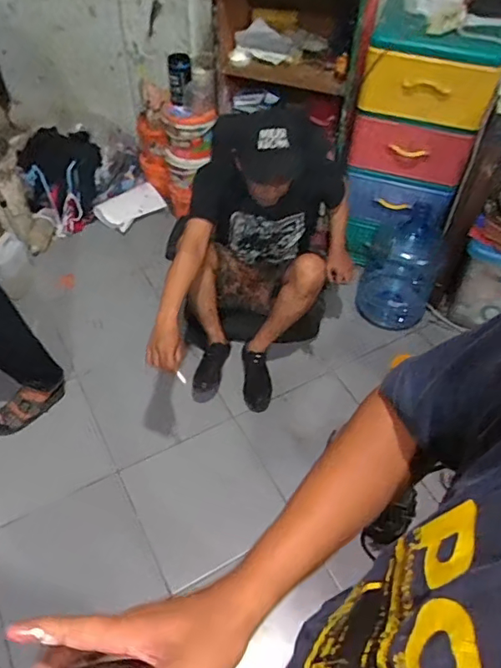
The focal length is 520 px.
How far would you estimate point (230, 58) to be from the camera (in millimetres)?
1785

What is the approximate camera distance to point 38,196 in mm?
2166

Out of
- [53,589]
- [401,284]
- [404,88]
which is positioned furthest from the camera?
[401,284]

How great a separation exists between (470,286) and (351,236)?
1.455 feet

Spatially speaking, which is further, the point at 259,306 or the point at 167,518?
the point at 259,306

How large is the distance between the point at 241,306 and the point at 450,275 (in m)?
0.694

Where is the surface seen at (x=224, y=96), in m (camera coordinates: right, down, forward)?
(-0.096, -0.866, 1.898)

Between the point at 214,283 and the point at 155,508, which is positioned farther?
the point at 214,283

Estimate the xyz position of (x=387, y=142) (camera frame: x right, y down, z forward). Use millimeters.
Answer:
(419, -588, 1599)

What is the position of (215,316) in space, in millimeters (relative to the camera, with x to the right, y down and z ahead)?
(-113, -58, 1694)

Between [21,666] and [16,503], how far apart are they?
1.324ft

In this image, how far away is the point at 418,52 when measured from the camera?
4.643 feet

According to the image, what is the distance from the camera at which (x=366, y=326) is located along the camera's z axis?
6.153 feet

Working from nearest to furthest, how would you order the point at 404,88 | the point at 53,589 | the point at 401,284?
the point at 53,589 < the point at 404,88 < the point at 401,284

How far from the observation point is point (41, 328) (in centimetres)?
180.6

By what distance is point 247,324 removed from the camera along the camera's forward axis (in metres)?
1.857

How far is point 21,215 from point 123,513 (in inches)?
50.25

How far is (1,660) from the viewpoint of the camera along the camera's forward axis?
1235 millimetres

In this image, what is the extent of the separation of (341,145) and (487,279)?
2.153 ft

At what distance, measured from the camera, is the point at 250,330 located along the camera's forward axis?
6.170 feet

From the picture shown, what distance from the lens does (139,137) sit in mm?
2277

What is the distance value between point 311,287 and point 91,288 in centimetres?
90.8
